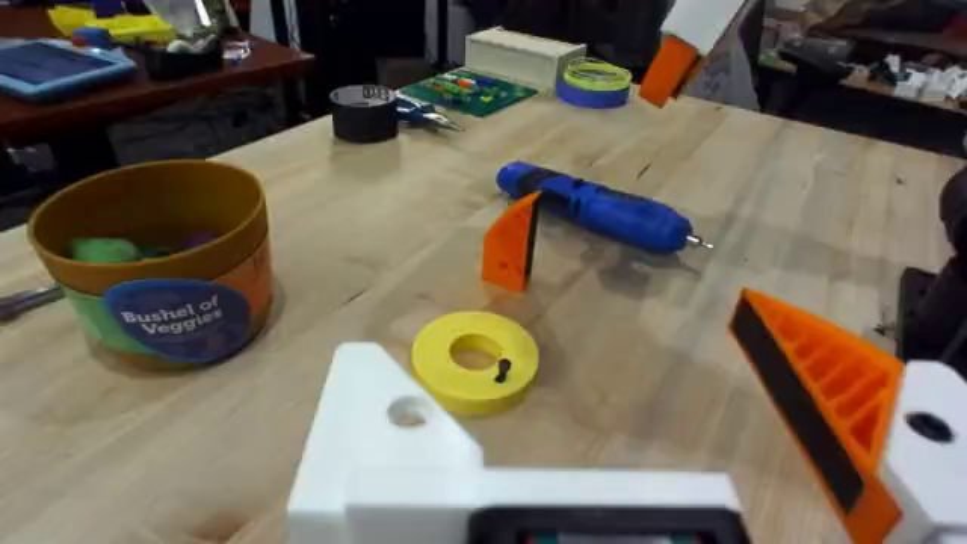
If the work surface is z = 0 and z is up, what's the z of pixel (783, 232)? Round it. Its height is 0 in.
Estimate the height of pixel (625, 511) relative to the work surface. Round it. It's 8 in up.
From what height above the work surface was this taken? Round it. It's 11 in up.
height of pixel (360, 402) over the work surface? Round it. Its height is 8 in.
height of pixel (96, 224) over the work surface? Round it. It's 3 in up.
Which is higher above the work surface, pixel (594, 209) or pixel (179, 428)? Pixel (594, 209) is higher.
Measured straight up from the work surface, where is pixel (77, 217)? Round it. It's 3 in up.
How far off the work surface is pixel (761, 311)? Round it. It's 7 in up.
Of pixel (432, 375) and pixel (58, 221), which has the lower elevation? Pixel (432, 375) is lower.
